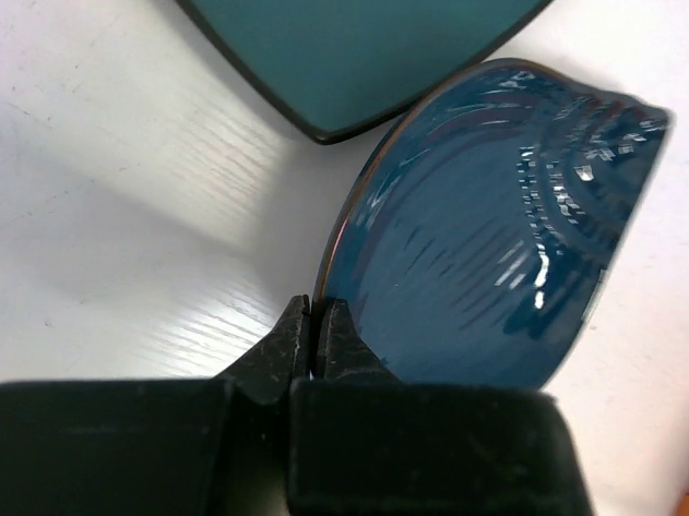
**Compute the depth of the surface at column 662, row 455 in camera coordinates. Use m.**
0.349 m.

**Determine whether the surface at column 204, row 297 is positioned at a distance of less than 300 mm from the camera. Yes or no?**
Yes.

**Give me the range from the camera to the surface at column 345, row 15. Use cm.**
14.5 cm.

